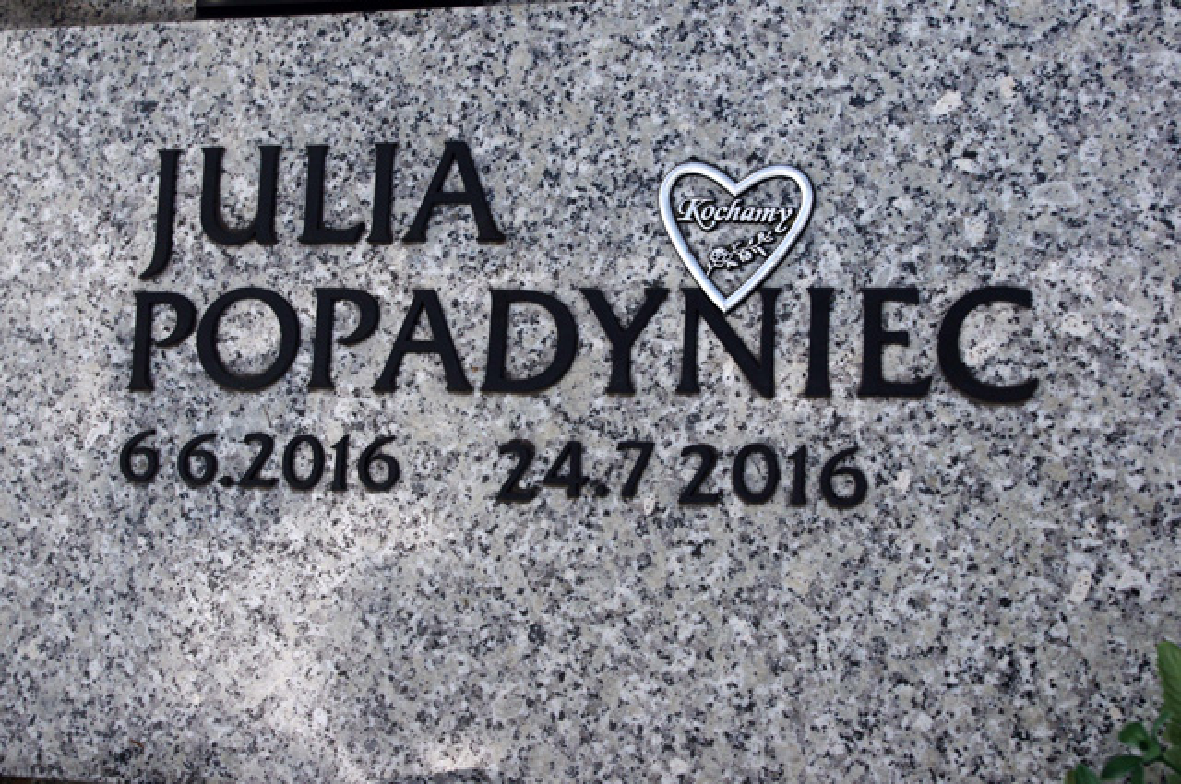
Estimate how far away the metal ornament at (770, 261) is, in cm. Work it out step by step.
Opposite edges: (656, 200), (815, 200)
Actual span: about 7.3 cm
Span in pixels = 815 - 656 = 159 px
Focal length: about 1700 px
Depth = focal length * actual span / span in pixels = 1700 * 7.3 / 159 = 78.1 cm
